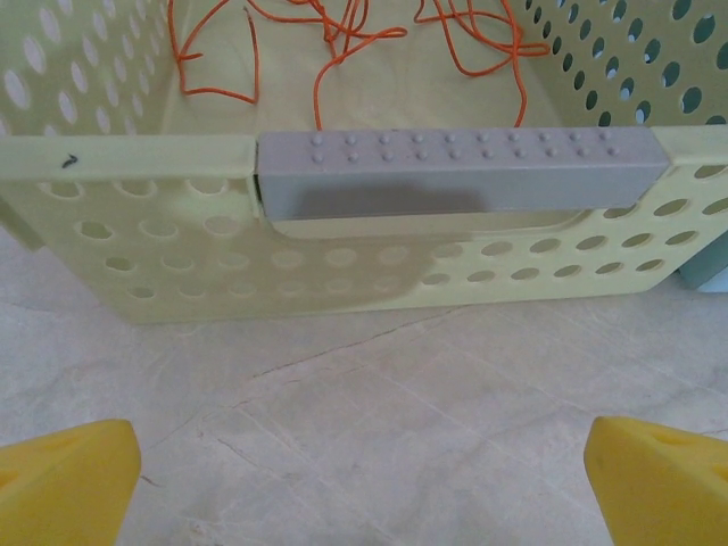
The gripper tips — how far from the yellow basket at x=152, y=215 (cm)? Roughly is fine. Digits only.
7
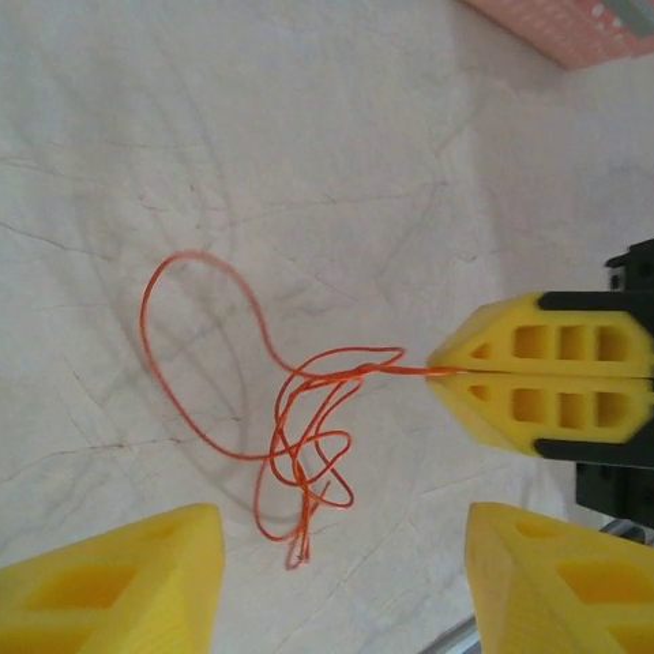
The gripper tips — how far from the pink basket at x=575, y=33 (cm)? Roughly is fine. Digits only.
40
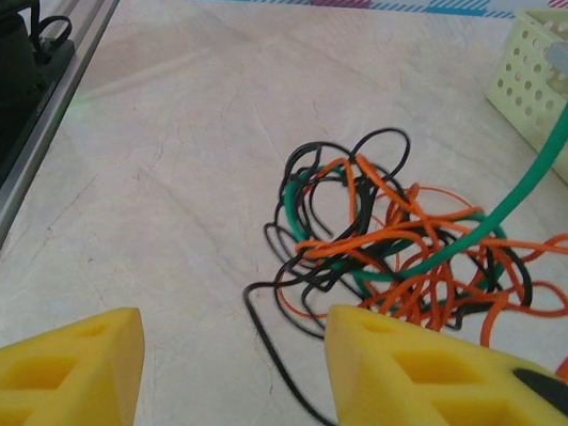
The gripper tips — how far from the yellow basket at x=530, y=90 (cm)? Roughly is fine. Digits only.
37
